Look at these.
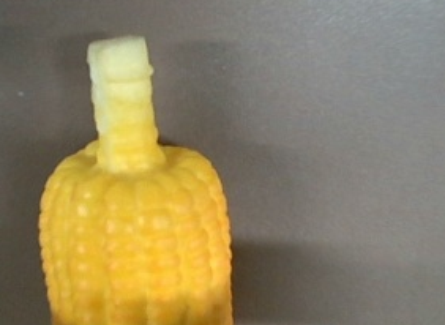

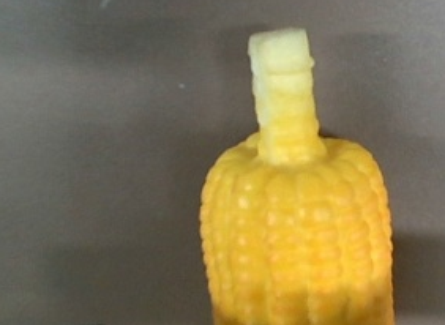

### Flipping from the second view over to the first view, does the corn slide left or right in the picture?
left

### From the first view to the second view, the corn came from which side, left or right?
left

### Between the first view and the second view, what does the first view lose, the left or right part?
left

